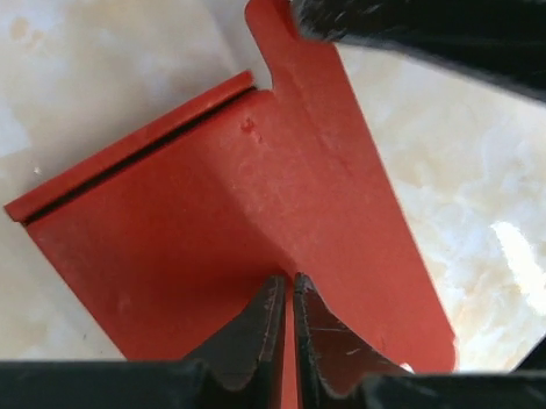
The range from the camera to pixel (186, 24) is 157 millimetres.
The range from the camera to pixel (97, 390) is 33 millimetres.
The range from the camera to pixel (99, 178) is 129 millimetres.
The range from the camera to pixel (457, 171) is 211 millimetres.
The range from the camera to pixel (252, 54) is 167 millimetres.
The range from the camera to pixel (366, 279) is 166 millimetres.
